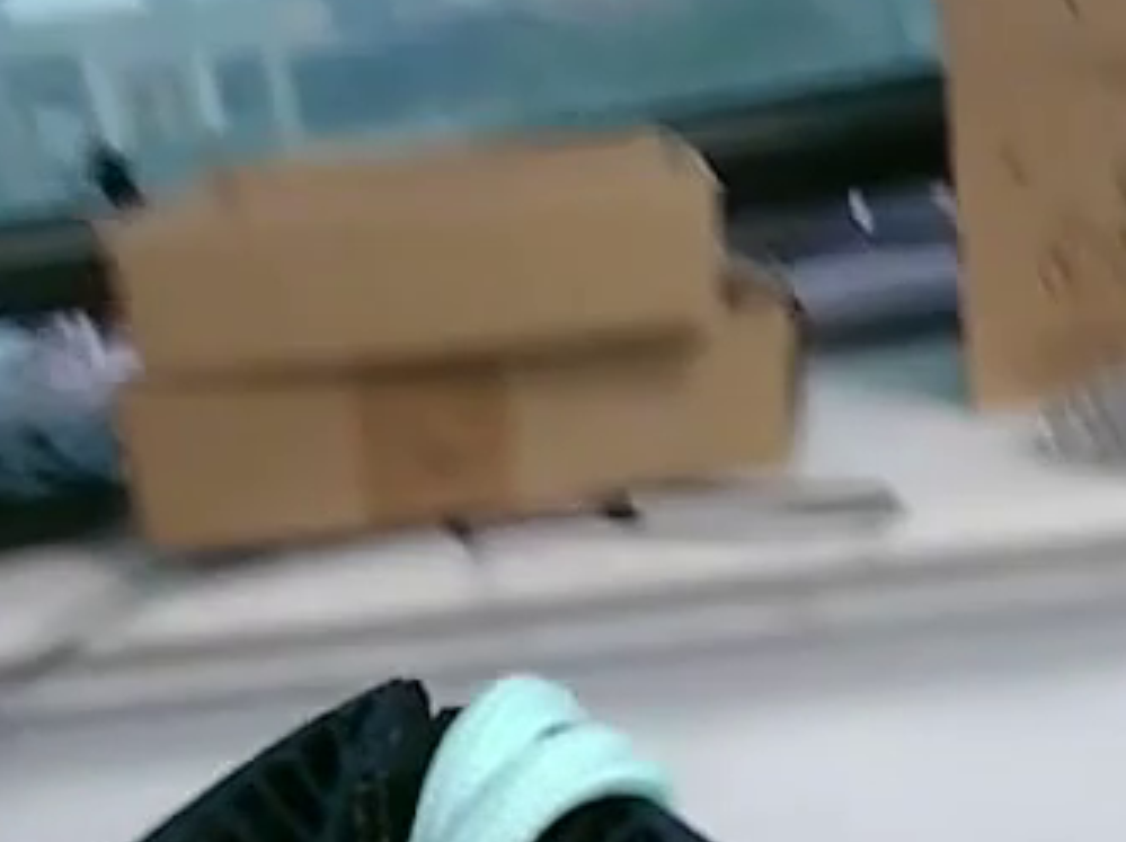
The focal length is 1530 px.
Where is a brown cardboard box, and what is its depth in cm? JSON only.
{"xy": [461, 251], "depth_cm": 41.7}
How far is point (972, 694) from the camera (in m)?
0.47
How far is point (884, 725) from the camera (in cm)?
47.7
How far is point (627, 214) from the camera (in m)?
0.42
